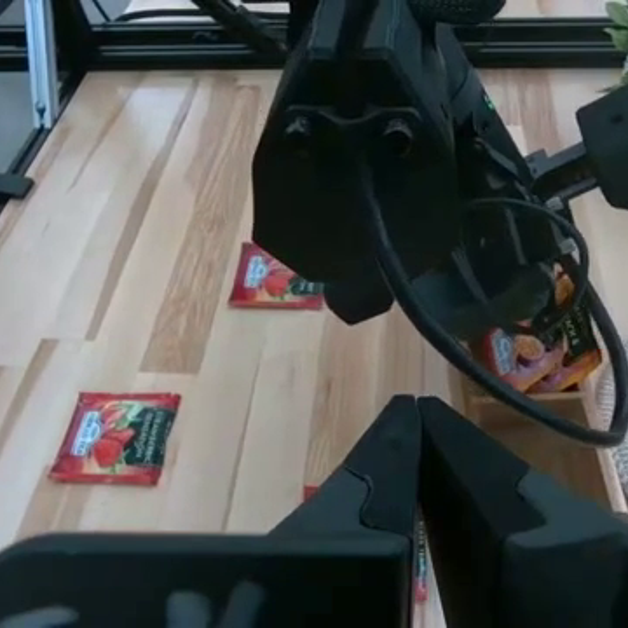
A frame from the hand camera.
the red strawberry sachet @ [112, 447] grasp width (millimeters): 71
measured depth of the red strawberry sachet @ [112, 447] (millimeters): 380
